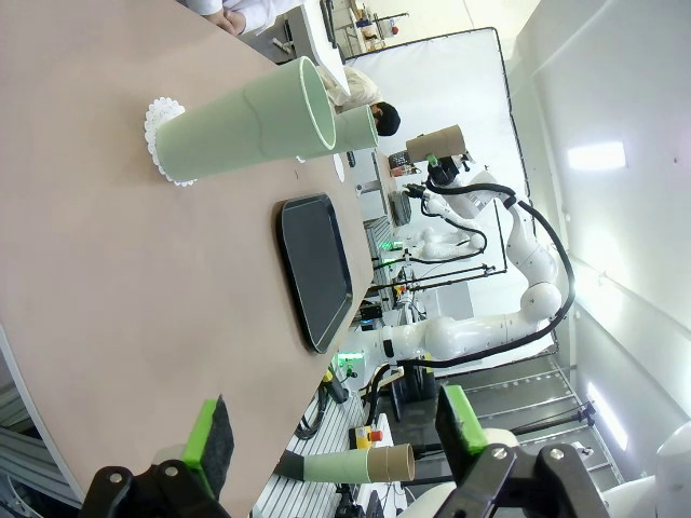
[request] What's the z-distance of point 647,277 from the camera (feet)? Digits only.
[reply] 8.1
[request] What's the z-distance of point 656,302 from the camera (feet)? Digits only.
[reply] 7.7
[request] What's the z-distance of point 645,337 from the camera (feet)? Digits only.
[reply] 8.4
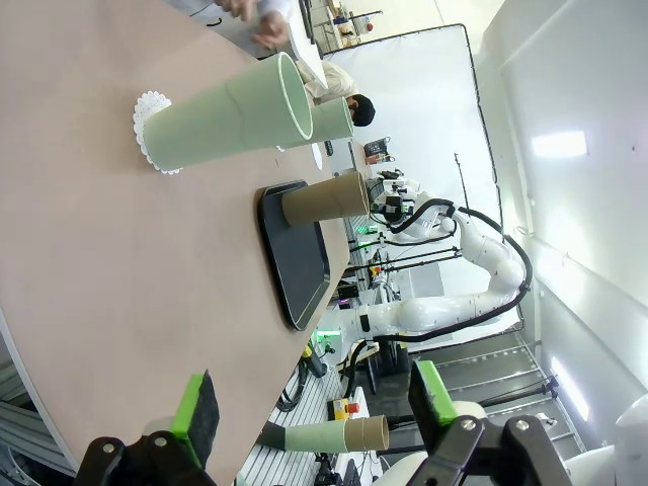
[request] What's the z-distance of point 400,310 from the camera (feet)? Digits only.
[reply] 3.7
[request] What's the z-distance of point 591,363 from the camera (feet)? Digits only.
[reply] 9.3
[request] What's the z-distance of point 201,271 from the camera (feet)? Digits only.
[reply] 1.3
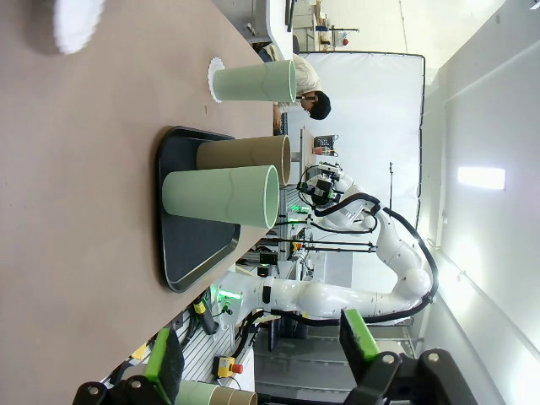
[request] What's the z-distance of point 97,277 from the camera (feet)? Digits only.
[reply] 1.0
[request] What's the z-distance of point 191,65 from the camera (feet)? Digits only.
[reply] 1.6
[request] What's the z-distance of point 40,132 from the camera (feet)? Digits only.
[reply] 0.7
